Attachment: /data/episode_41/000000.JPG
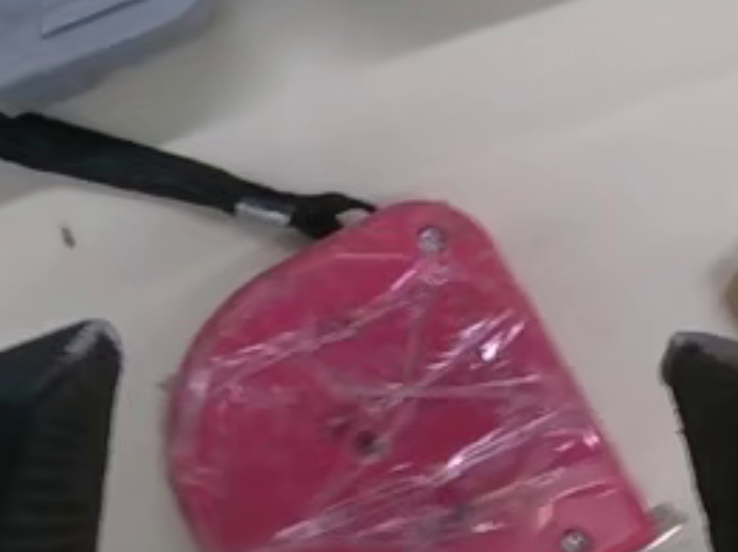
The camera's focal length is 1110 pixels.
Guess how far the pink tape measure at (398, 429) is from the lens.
Approx. 5.9 in
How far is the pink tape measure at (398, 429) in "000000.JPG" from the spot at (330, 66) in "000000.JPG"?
Approx. 2.2 in
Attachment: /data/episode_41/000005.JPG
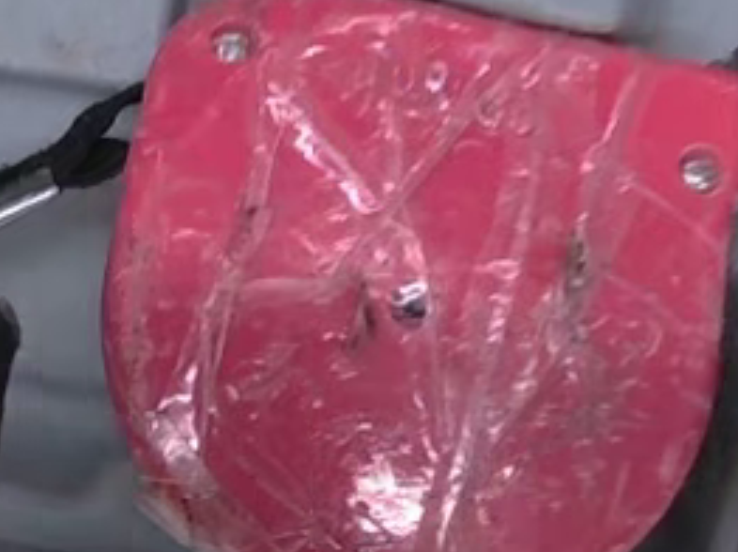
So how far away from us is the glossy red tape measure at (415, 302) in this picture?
Approx. 3.8 in
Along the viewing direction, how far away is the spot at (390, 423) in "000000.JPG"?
Approx. 5.9 in
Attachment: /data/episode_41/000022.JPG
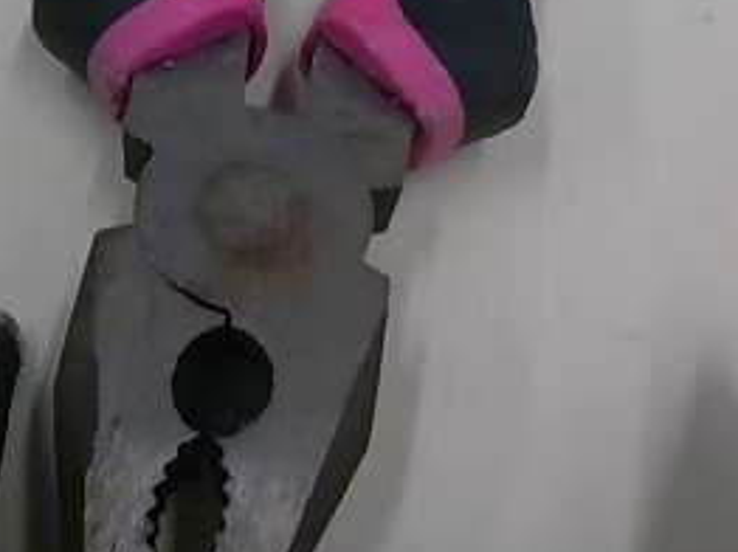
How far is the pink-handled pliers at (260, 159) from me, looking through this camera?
Approx. 3.8 in
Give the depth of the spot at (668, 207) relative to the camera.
Approx. 4.7 in
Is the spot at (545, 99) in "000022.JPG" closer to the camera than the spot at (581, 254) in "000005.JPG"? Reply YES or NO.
NO
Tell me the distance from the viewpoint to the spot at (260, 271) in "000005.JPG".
Approx. 3.8 in
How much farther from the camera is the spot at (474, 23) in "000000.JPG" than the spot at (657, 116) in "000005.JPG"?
2.6 in
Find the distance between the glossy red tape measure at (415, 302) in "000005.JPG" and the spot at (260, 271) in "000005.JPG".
Approx. 0.5 in
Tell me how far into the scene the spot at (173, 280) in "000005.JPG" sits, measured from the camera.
Approx. 3.8 in
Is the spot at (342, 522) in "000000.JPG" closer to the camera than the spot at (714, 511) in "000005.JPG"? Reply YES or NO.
NO
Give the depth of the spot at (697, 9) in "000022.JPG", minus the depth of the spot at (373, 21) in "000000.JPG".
-1.4 in
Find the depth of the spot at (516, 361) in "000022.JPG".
Approx. 4.2 in
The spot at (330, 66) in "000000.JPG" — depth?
Approx. 6.6 in
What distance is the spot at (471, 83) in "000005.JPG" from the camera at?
Approx. 4.0 in
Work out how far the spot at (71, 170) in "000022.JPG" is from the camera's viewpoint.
Approx. 4.2 in
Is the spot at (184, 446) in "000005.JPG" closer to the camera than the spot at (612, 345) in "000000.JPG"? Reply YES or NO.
YES
